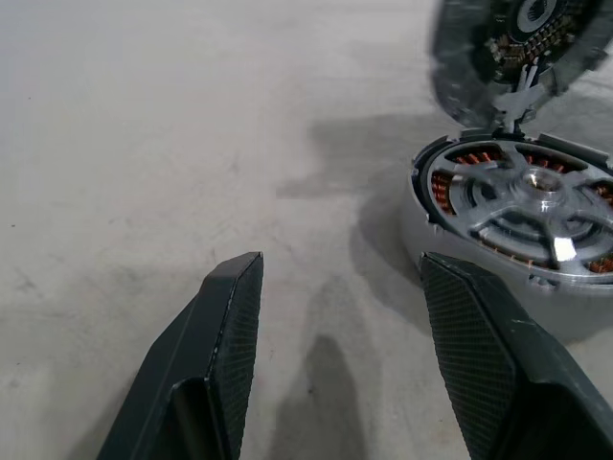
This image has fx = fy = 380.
Could you tell me how far apart the spoked rotor @ (526, 195) and point (542, 144) really are? Round it.

4 centimeters

Could you tell me how far apart point (588, 318) and point (398, 443) really are? Round it.

7 centimeters

Could you tell me how far apart point (415, 200) and point (330, 237) really are? Round it.

4 centimeters

